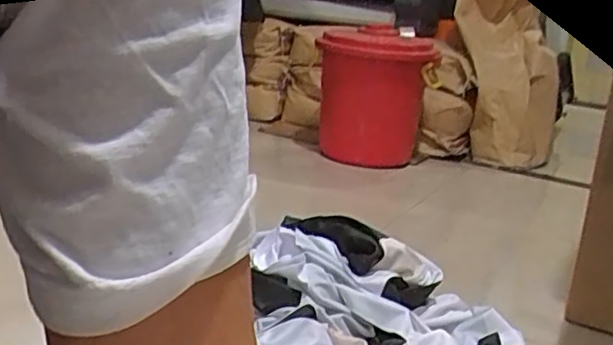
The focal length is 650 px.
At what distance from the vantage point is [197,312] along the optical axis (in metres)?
0.245

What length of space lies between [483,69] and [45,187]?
169.7 cm

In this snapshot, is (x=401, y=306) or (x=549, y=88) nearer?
(x=401, y=306)

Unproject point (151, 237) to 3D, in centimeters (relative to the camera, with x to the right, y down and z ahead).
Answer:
(-5.6, 2.3, 23.3)

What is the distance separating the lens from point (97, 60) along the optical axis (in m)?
0.224

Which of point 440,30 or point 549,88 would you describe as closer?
point 549,88

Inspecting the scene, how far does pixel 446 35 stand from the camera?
1956 mm

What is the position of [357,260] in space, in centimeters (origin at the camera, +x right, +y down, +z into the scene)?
(7.0, 12.2, 89.4)

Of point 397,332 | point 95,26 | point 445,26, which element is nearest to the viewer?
point 95,26

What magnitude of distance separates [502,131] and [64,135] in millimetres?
1728

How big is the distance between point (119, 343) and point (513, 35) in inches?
67.98

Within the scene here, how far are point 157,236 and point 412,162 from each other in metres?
1.578

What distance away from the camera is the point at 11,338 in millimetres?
478

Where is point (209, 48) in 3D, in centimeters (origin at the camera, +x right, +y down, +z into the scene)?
(-3.6, -4.6, 24.2)

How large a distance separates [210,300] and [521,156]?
1662 mm

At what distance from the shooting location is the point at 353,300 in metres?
0.871

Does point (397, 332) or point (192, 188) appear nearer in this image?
point (192, 188)

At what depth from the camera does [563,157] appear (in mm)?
2258

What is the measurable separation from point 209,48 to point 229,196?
0.190ft

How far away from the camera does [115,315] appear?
0.231 m

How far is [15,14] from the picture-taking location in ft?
0.746

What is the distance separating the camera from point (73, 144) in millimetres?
226

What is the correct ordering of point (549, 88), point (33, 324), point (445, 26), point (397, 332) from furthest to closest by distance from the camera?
point (445, 26), point (549, 88), point (397, 332), point (33, 324)
